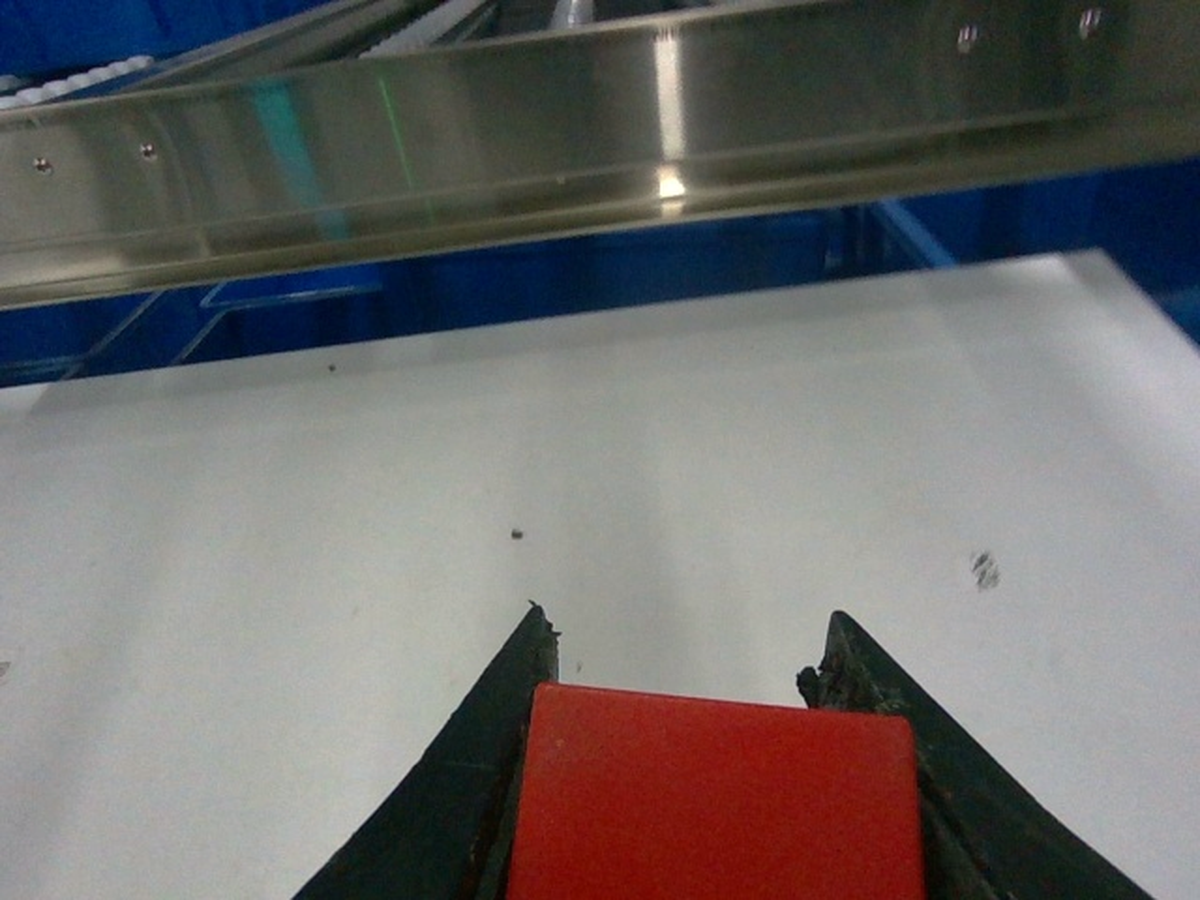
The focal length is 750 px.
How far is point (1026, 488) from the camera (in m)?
0.373
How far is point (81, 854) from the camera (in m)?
0.295
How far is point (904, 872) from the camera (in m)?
0.069
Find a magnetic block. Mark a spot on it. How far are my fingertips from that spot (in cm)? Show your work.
Where the fingertips would meet: pixel (682, 635), depth ≈ 10.1 cm
Magnetic block: pixel (664, 797), depth ≈ 6.3 cm
Ahead = object depth - fingertip depth = 6.3 - 10.1 = -3.8 cm
Right of the fingertips ≈ -0.5 cm
Down from the fingertips ≈ 0.5 cm
Straight-line distance = √(ahead² + right² + down²) = √((-3.8)² + (-0.5)² + 0.5²) = 3.9 cm
